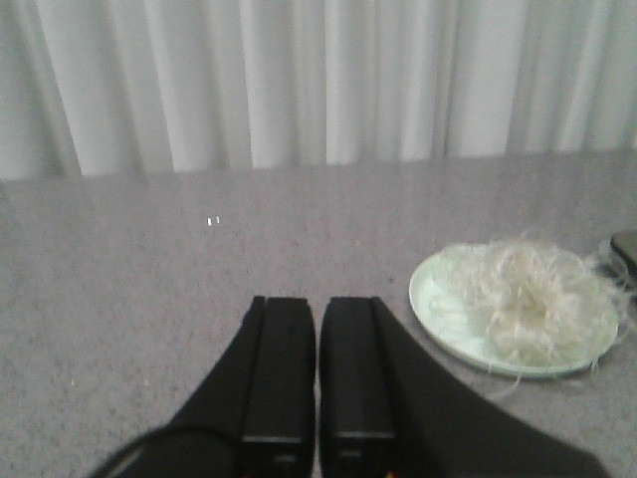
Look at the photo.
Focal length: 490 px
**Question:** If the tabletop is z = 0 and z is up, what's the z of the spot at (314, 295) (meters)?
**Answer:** Approx. 0.000 m

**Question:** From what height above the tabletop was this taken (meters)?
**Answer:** Approx. 0.328 m

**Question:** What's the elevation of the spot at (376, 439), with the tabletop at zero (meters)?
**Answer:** Approx. 0.262 m

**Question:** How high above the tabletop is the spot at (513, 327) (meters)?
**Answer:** Approx. 0.041 m

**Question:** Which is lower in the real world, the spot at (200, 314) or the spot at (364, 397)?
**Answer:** The spot at (200, 314)

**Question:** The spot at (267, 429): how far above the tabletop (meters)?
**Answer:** Approx. 0.266 m

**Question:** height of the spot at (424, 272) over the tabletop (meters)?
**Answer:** Approx. 0.018 m

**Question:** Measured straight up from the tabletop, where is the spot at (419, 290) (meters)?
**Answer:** Approx. 0.015 m

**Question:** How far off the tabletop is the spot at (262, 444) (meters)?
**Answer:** Approx. 0.266 m

